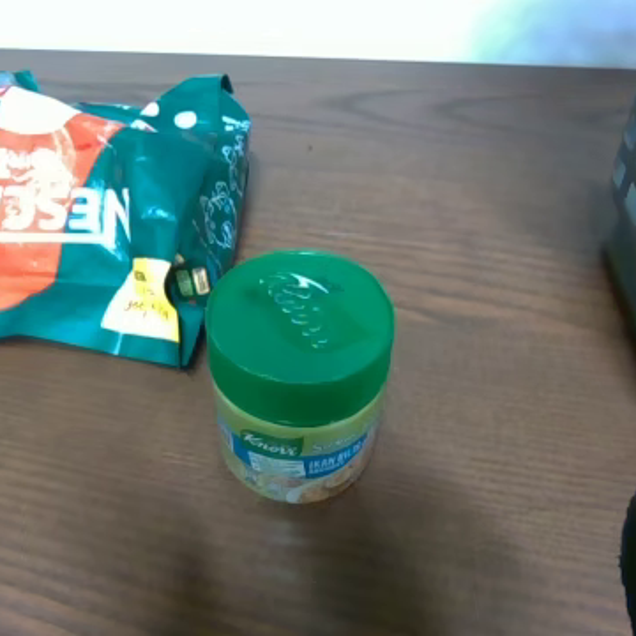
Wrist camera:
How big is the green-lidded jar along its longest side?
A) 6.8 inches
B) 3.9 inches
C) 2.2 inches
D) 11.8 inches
B
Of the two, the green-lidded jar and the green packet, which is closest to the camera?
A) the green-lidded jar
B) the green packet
A
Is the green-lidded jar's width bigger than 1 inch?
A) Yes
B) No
A
